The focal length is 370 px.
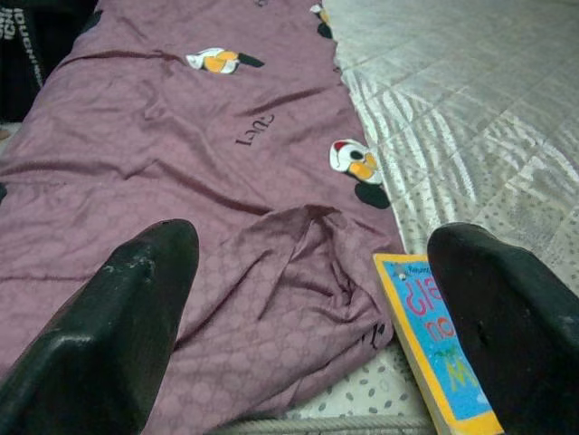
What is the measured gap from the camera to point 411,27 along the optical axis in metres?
0.946

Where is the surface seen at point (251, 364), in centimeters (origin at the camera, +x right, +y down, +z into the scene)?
(-3.2, 11.7, 29.3)

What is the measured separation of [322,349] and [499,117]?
637 millimetres

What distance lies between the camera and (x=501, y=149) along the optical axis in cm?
64.1

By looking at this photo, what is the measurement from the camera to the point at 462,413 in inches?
12.23

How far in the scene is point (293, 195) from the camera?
1.507ft

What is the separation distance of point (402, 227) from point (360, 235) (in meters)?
0.137

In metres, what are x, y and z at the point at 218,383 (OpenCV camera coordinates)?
(-0.057, 0.127, 0.281)

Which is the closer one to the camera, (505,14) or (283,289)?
(283,289)

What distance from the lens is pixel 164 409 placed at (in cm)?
27.0

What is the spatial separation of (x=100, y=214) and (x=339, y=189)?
0.933ft

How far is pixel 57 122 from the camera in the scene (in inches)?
19.54

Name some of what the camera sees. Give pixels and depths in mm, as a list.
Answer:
- book (434, 336): 357 mm

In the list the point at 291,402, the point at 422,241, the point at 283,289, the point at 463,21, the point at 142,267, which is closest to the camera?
the point at 142,267

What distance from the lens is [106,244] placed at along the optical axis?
0.376m

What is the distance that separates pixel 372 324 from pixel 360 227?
14.5 centimetres

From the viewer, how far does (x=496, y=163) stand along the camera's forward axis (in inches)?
24.10

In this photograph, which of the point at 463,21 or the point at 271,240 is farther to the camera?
the point at 463,21
